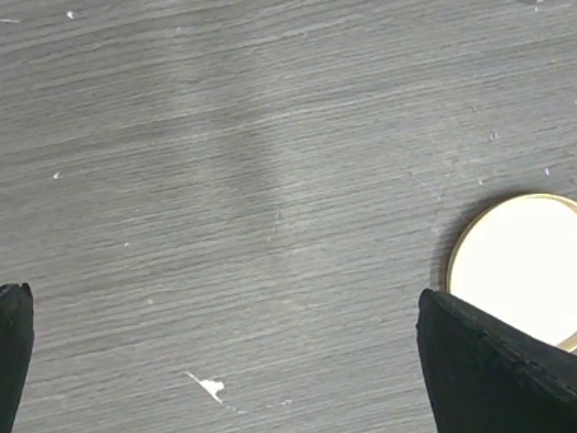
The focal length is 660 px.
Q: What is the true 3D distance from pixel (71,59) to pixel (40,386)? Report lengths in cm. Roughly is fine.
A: 16 cm
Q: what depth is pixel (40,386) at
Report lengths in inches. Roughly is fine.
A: 12 in
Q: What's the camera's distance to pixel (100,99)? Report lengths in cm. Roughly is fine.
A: 30 cm
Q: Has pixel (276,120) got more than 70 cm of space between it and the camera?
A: no
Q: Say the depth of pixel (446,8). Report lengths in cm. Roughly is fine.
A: 32 cm
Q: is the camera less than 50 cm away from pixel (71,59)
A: yes
